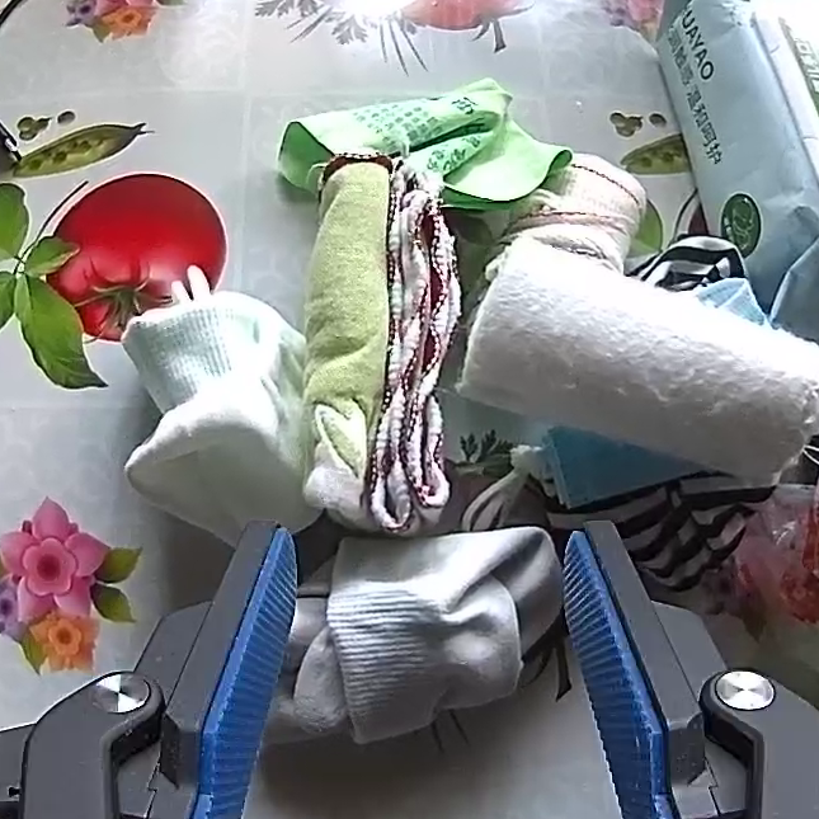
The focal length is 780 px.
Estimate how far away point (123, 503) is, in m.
0.244
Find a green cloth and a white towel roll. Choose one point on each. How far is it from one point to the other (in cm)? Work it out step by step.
Green cloth: pixel (347, 268), depth ≈ 22.2 cm
White towel roll: pixel (572, 343), depth ≈ 21.1 cm
Gap across the image ≈ 6.6 cm
Depth gap = 22.2 - 21.1 = 1.1 cm
Straight-line distance = √(gap across the image² + depth gap²) = √(6.6² + 1.1²) = 6.7 cm
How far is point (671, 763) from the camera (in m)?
0.070
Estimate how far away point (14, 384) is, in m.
0.252
